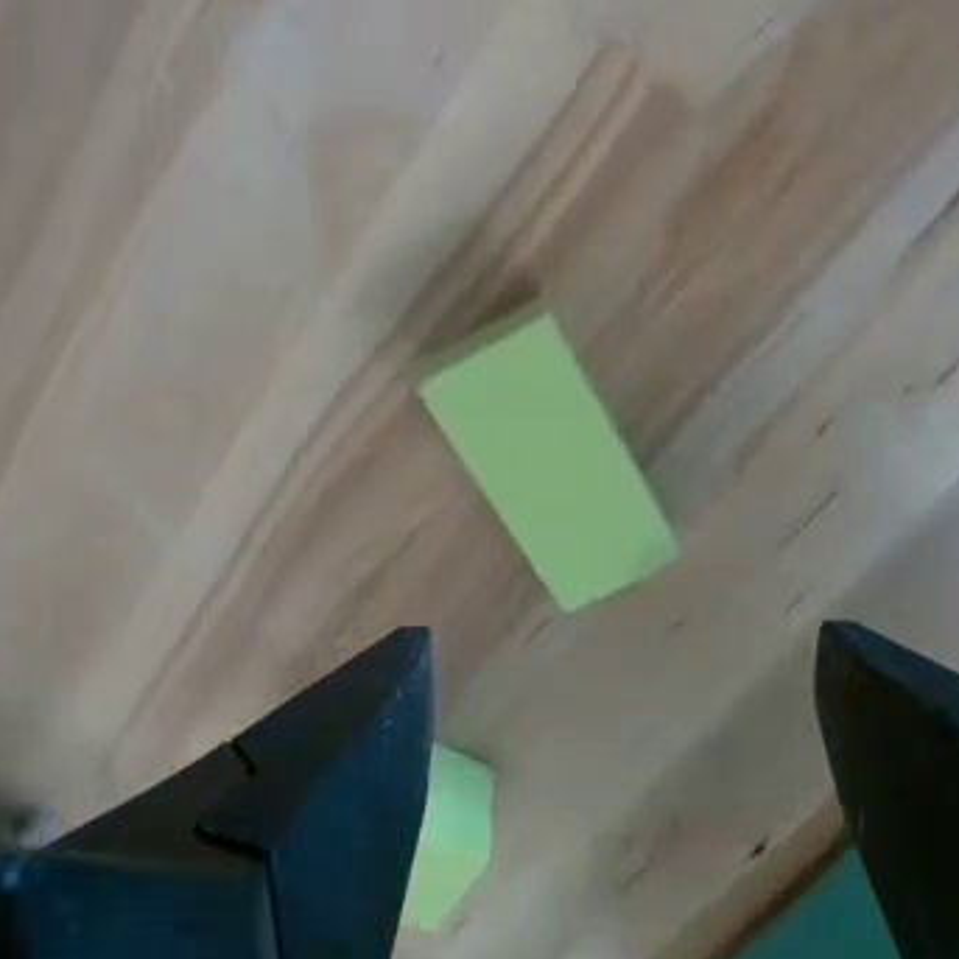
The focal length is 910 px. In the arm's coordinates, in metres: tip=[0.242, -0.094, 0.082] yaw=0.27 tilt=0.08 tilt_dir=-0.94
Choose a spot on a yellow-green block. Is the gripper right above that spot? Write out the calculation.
Yellow-green block: pixel (510, 395)
Going straight down, the gripper lands at: (591, 432)
Error right in the image ≈ -0.017 m
Error up in the image ≈ 0.008 m
Image right, in the arm's axes = (cos(yaw), sin(yaw)) = (cos(0.27), sin(0.27)) = (0.964, 0.267)
Image up, in the arm's axes = (-sin(yaw), cos(yaw)) = (-0.267, 0.964)
Move = error right * image right + error up * image up = -0.017 * (0.964, 0.267) + 0.008 * (-0.267, 0.964) = (-0.019, 0.003) m
Goal = tip + move = (0.242, -0.094) + (-0.019, 0.003) = (0.223, -0.091) m
Length of the move = sqrt((-0.019)^2 + 0.003^2) = 0.019 m
Lined up (within 0.02 m)? 0.019 < 0.02, so yes
